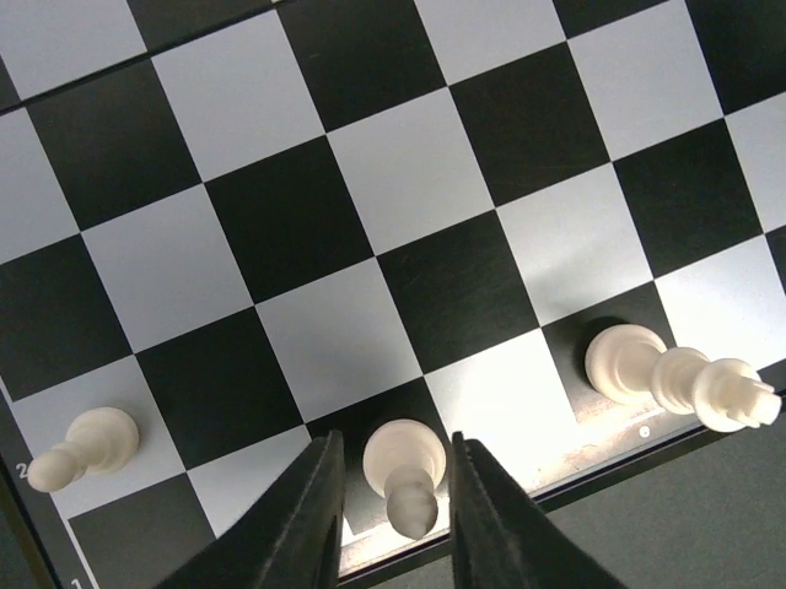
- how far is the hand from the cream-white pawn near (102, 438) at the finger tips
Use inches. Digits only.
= 2.6
